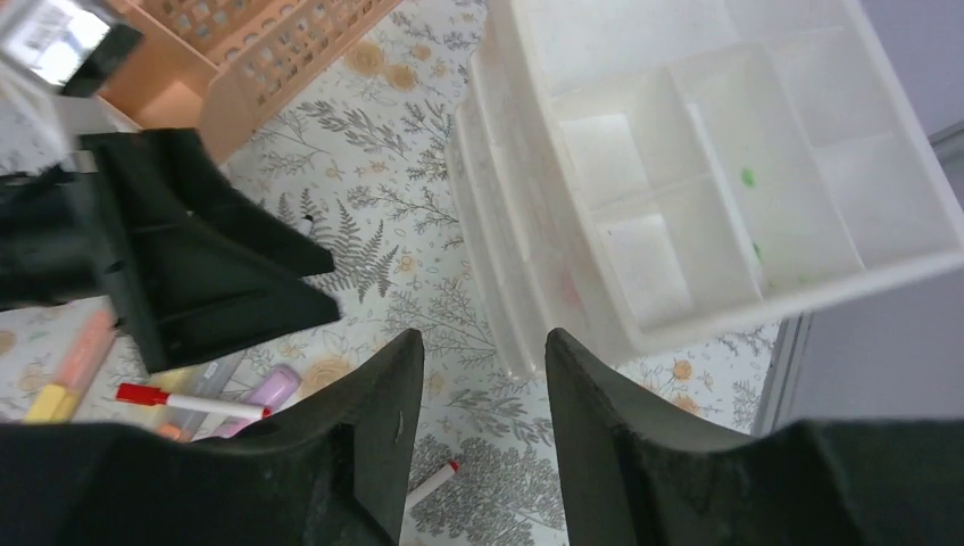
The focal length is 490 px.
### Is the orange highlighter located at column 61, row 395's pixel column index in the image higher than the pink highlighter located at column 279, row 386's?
no

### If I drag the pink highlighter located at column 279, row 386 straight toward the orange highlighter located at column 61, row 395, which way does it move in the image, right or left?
left

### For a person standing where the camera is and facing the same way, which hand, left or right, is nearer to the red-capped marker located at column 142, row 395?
left

